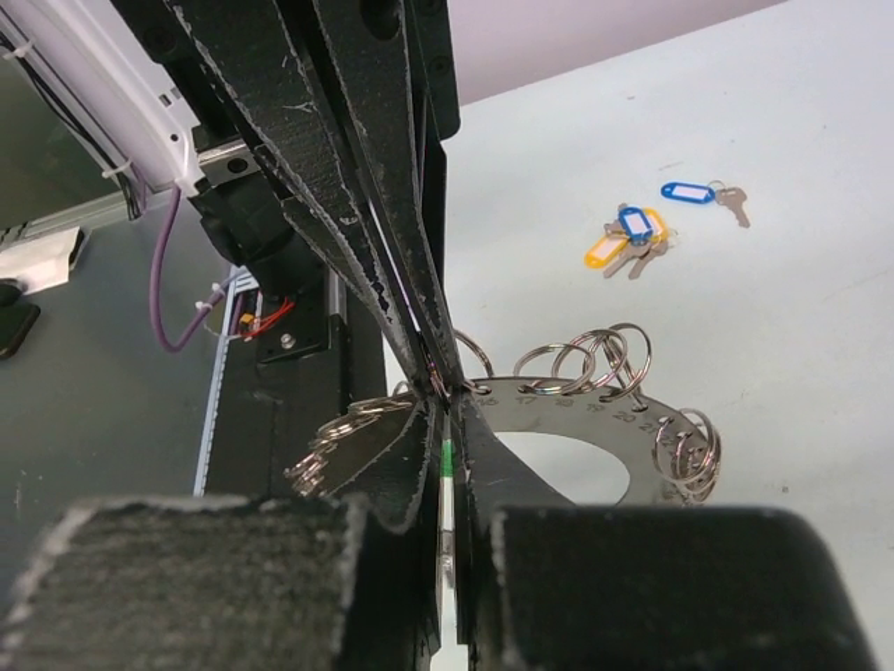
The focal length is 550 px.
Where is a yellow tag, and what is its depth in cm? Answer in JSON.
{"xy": [609, 245], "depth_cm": 49.5}
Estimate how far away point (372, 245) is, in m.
0.12
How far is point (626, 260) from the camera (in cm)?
48.0
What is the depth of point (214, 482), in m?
0.45
